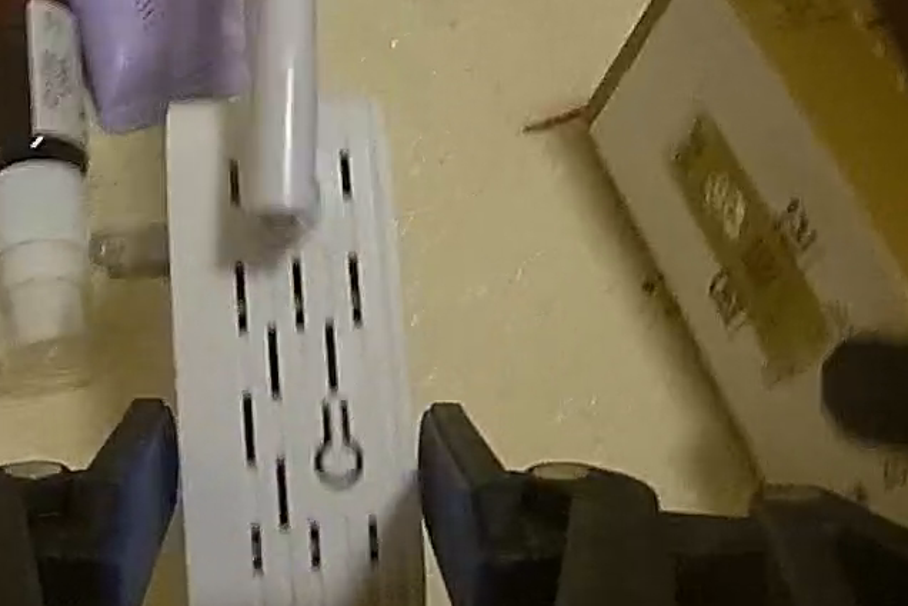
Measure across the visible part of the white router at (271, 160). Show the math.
Physical span: about 3.1 cm
Endpoints: (167, 167), (386, 154)
Apparent span = sqrt((386 - 167)^2 + (167 - 154)^2) = 219 px
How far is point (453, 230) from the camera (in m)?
0.231
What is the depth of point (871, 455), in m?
0.166
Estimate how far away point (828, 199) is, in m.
0.171
